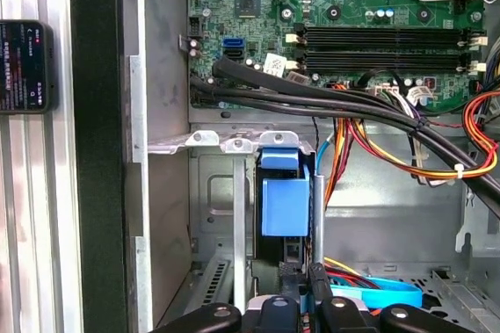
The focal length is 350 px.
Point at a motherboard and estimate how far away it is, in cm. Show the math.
Location: (315, 6)
Endpoints: (189, 18), (482, 18)
Span in the image = 482 − 189 = 293 px
Physical span ≈ 24.3 cm
Distance from the camera = focal length × physical span / span in the image = 350 × 24.3 / 293 = 29.0 cm
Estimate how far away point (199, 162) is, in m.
0.312
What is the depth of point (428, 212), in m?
0.320
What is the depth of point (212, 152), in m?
0.312
